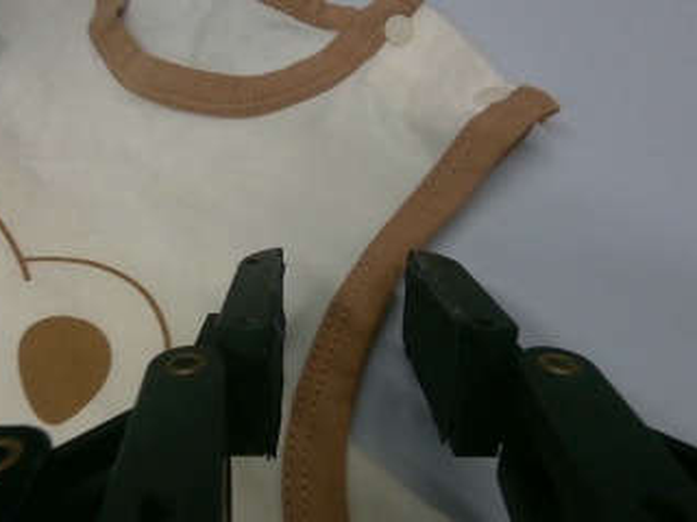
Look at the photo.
Input: The surface at (x=112, y=120) is how far from the camera? (in cm)
Output: 13.8 centimetres.
Input: What's the extra depth of the surface at (x=166, y=29) beyond the surface at (x=693, y=179)? (in cm)
Output: 3.3 centimetres.
Input: In this photo, does the surface at (x=515, y=205) lie less than 9.4 centimetres from the point the shot was taken from? Return a boolean.
Output: False
